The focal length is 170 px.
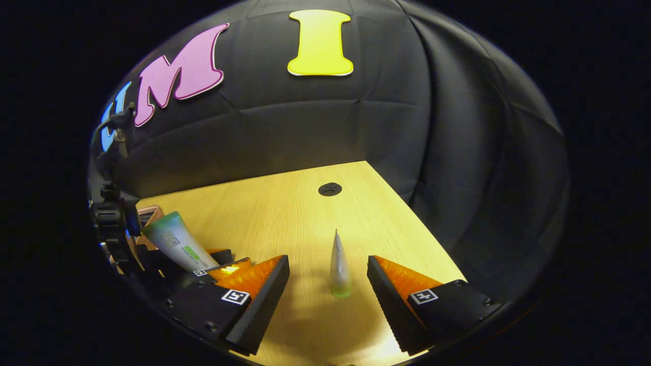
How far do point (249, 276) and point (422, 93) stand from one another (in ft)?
2.044

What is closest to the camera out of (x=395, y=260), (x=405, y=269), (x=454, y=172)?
(x=405, y=269)

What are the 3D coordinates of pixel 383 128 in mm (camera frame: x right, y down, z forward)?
(168, -195, 432)

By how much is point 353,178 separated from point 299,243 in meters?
0.236

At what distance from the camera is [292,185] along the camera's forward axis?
407 mm

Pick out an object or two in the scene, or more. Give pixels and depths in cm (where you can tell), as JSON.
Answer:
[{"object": "wooden table", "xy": [285, 213], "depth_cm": 31.2}, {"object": "slim pale tube", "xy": [339, 267]}]

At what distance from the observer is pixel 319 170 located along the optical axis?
1.532 ft

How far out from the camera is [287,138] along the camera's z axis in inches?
15.74

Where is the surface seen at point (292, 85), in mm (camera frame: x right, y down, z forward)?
(-80, -270, 308)

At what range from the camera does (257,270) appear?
0.110 metres

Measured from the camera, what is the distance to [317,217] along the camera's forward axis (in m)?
0.296

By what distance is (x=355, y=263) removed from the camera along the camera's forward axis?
7.87 inches

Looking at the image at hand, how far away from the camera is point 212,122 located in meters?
0.310

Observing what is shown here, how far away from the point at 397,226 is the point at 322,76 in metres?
0.403

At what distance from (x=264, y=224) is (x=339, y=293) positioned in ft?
0.651

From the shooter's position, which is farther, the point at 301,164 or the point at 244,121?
the point at 301,164

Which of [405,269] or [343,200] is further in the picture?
[343,200]

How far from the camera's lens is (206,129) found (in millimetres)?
316
